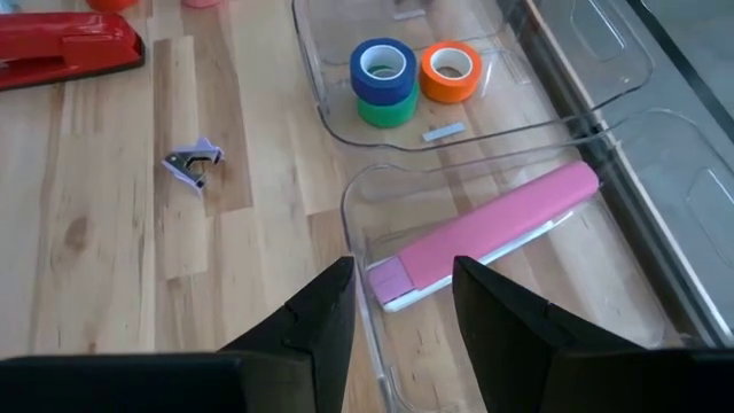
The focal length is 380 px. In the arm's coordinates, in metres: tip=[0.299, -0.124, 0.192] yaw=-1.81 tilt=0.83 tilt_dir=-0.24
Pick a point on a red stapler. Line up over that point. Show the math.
Red stapler: pixel (60, 46)
Spot straight below the gripper: (384, 350)
Offset right in the image ≈ -0.315 m
Offset up in the image ≈ 0.267 m
Image right, in the arm's axes = (cos(yaw), sin(yaw)) = (cos(-1.81), sin(-1.81)) = (-0.237, -0.972)
Image up, in the arm's axes = (-sin(yaw), cos(yaw)) = (0.972, -0.237)
Move = offset right * image right + offset up * image up = -0.315 * (-0.237, -0.972) + 0.267 * (0.972, -0.237) = (0.334, 0.243) m
Target = tip + move = (0.299, -0.124) + (0.334, 0.243) = (0.633, 0.119) m
Distance to move = sqrt(0.334^2 + 0.243^2) = 0.413 m
Lined up already (within 0.02 m)? 0.413 >= 0.02, so no
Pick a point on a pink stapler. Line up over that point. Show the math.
Pink stapler: pixel (483, 235)
Spot straight below the gripper: (384, 350)
Offset right in the image ≈ 0.065 m
Offset up in the image ≈ 0.065 m
Image right, in the arm's axes = (cos(yaw), sin(yaw)) = (cos(-1.81), sin(-1.81)) = (-0.237, -0.972)
Image up, in the arm's axes = (-sin(yaw), cos(yaw)) = (0.972, -0.237)
Move = offset right * image right + offset up * image up = 0.065 * (-0.237, -0.972) + 0.065 * (0.972, -0.237) = (0.048, -0.079) m
Target = tip + move = (0.299, -0.124) + (0.048, -0.079) = (0.347, -0.203) m
Distance to move = sqrt(0.048^2 + (-0.079)^2) = 0.092 m
Lined up already (within 0.02 m)? 0.092 >= 0.02, so no
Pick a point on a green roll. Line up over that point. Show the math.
Green roll: pixel (383, 116)
Spot straight below the gripper: (384, 350)
Offset right in the image ≈ 0.000 m
Offset up in the image ≈ 0.208 m
Image right, in the arm's axes = (cos(yaw), sin(yaw)) = (cos(-1.81), sin(-1.81)) = (-0.237, -0.972)
Image up, in the arm's axes = (-sin(yaw), cos(yaw)) = (0.972, -0.237)
Move = offset right * image right + offset up * image up = 0.000 * (-0.237, -0.972) + 0.208 * (0.972, -0.237) = (0.202, -0.049) m
Target = tip + move = (0.299, -0.124) + (0.202, -0.049) = (0.501, -0.173) m
Distance to move = sqrt(0.202^2 + (-0.049)^2) = 0.208 m
Lined up already (within 0.02 m)? 0.208 >= 0.02, so no
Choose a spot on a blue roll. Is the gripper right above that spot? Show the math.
Blue roll: pixel (383, 64)
Spot straight below the gripper: (384, 350)
Offset right in the image ≈ 0.000 m
Offset up in the image ≈ 0.251 m
Image right, in the arm's axes = (cos(yaw), sin(yaw)) = (cos(-1.81), sin(-1.81)) = (-0.237, -0.972)
Image up, in the arm's axes = (-sin(yaw), cos(yaw)) = (0.972, -0.237)
Move = offset right * image right + offset up * image up = 0.000 * (-0.237, -0.972) + 0.251 * (0.972, -0.237) = (0.244, -0.059) m
Target = tip + move = (0.299, -0.124) + (0.244, -0.059) = (0.543, -0.183) m
Distance to move = sqrt(0.244^2 + (-0.059)^2) = 0.251 m
Lined up (within 0.02 m)? 0.251 >= 0.02, so no
